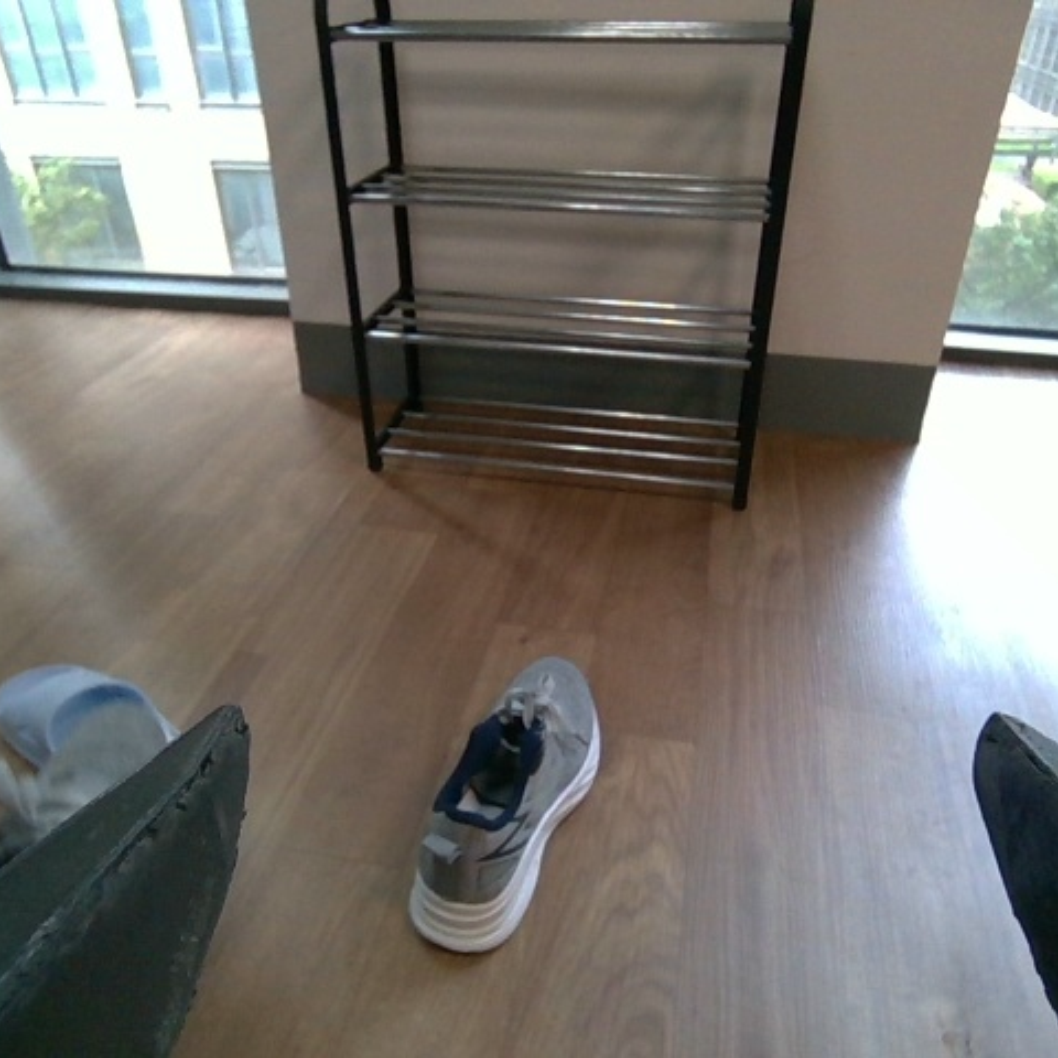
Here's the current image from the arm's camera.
Query: Can you estimate how long the shoe seen at [527, 765] is (cm)? Tell me briefly.
Result: Around 23.3 centimetres long.
Query: Tell me which of the slipper seen at [42, 704] and the shoe seen at [527, 765] sits nearer to the lens. Tell me briefly.
Result: That would be the shoe.
Query: From the camera, how far is the rack seen at [611, 446] (cm)? Tell me briefly.
Result: 126.1 centimetres.
